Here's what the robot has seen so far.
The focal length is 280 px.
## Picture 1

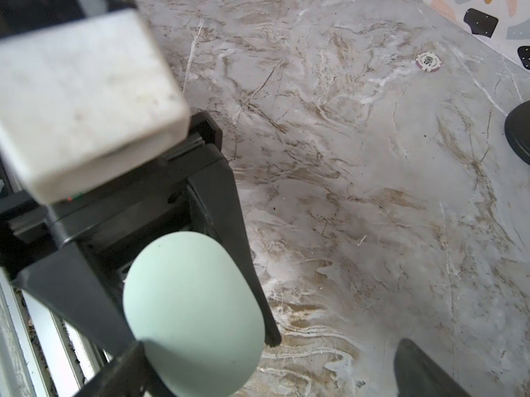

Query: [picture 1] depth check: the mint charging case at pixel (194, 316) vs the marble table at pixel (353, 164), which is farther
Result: the marble table
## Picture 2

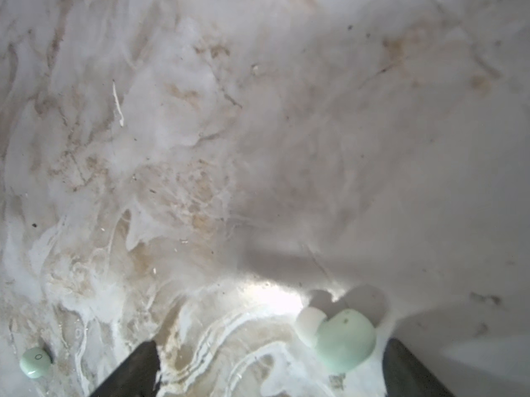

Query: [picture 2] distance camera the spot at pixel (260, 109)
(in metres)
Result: approximately 0.100 meters
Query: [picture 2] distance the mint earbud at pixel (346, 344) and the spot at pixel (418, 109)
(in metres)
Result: approximately 0.073 meters
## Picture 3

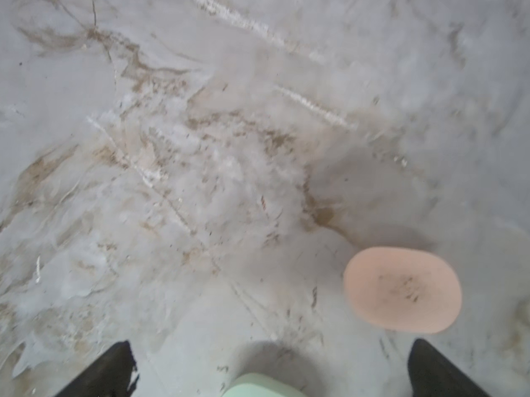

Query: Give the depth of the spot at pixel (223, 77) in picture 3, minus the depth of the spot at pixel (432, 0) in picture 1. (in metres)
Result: -0.303 meters
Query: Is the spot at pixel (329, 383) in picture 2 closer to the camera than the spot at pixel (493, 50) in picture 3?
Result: yes
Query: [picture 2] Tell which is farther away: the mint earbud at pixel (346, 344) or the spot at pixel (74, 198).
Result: the spot at pixel (74, 198)
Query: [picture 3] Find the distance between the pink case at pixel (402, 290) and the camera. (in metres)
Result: approximately 0.150 meters
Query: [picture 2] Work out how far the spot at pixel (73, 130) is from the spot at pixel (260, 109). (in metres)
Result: approximately 0.113 meters
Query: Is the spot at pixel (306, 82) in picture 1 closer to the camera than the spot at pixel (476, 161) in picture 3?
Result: no
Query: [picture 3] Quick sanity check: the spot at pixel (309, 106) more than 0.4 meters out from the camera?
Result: no
